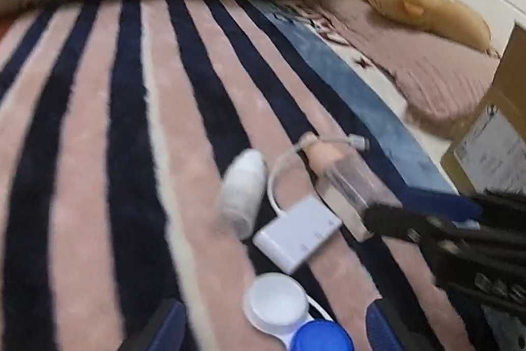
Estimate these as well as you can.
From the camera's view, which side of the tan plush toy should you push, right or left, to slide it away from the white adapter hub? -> Left.
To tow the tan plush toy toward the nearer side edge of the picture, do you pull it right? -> Yes.
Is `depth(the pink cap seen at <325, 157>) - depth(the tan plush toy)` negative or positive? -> Negative.
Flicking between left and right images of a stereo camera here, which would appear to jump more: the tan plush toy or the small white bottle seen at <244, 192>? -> The small white bottle.
